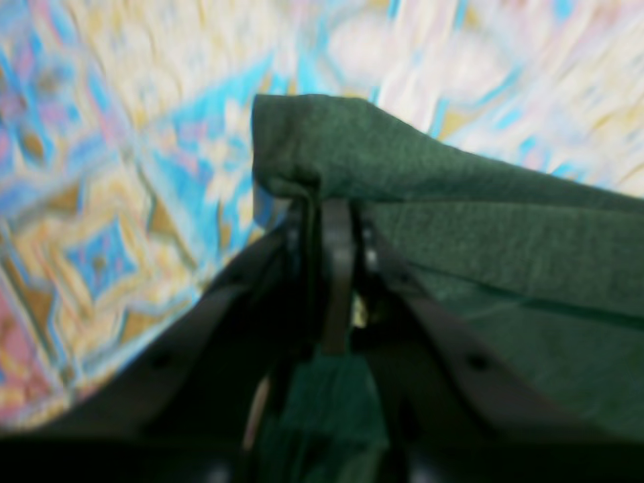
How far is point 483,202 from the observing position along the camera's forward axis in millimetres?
156

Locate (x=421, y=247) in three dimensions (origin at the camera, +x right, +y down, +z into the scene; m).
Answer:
(0.043, 0.003, 0.156)

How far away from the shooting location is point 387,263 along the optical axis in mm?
91

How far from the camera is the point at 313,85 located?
17.5 centimetres

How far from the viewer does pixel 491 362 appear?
63 millimetres

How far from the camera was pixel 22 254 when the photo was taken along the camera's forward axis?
18.0 cm

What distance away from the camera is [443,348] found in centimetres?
6.5

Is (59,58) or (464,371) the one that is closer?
(464,371)

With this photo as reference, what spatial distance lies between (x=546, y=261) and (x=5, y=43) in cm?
28.4

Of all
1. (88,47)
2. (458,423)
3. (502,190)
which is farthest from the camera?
(88,47)

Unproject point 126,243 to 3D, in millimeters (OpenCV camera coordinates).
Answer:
(-94, 1, 176)

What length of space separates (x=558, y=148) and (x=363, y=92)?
95mm

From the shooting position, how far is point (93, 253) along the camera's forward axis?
0.177 metres

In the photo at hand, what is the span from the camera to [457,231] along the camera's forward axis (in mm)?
155

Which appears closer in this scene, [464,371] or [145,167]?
[464,371]

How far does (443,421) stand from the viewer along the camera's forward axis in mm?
61

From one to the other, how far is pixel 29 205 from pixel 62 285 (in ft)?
0.143

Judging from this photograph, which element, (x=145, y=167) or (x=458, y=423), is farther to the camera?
(x=145, y=167)

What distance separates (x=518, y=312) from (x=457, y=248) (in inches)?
1.56

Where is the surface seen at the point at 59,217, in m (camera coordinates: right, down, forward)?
(-0.129, -0.012, 0.180)

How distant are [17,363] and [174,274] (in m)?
0.090

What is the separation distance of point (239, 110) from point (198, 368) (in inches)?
5.65

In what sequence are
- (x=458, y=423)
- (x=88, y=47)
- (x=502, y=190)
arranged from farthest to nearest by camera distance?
(x=88, y=47) → (x=502, y=190) → (x=458, y=423)
